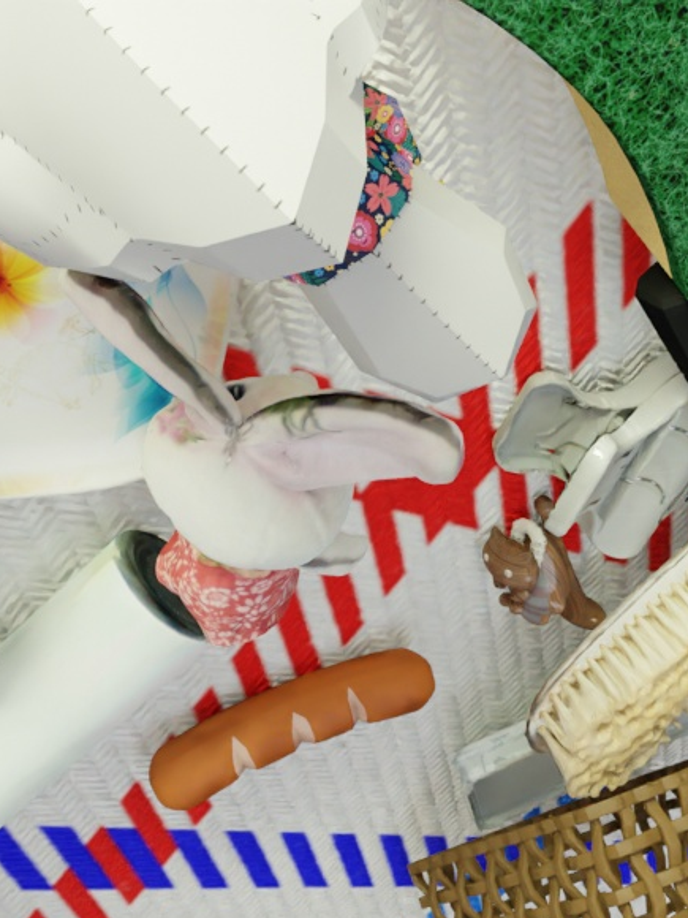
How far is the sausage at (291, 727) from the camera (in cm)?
80.1
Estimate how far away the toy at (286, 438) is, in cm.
58.0
